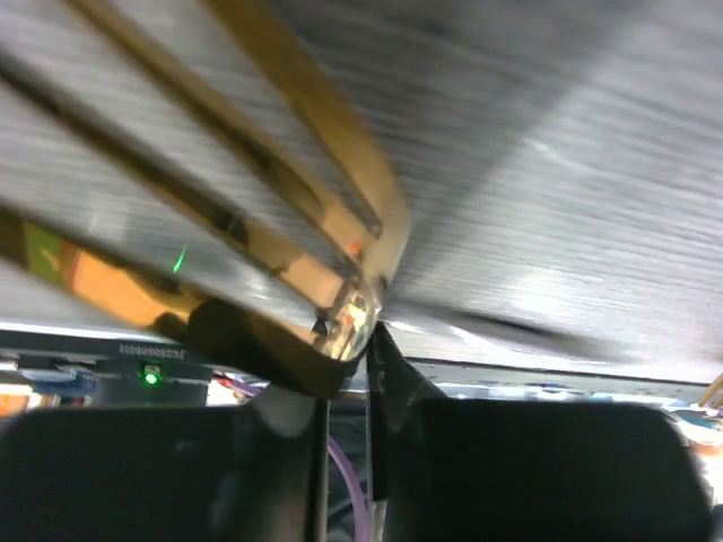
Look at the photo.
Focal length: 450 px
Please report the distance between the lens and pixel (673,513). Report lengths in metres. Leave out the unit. 0.03
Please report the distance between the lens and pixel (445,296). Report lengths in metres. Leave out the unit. 0.11
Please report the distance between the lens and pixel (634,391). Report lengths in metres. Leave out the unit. 0.33
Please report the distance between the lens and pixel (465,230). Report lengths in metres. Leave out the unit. 0.07
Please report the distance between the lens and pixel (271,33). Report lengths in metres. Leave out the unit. 0.03
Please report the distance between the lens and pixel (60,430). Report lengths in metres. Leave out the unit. 0.03
